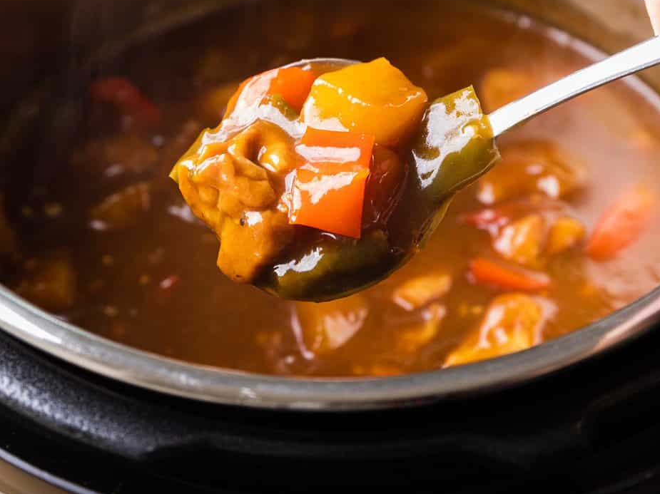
<question>I'd like the distance from the camera to the chunk of chicken located at (240,194). Answer in inches. Format: JSON</question>
<answer>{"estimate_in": 20.5}</answer>
<question>I'd like the distance from the camera to the ladle handle located at (614,70). Answer in inches. Format: JSON</question>
<answer>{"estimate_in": 20.3}</answer>
<question>I'd like the distance from the camera to the diced vegetable located at (367,102). Answer in inches. Format: JSON</question>
<answer>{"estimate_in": 20.7}</answer>
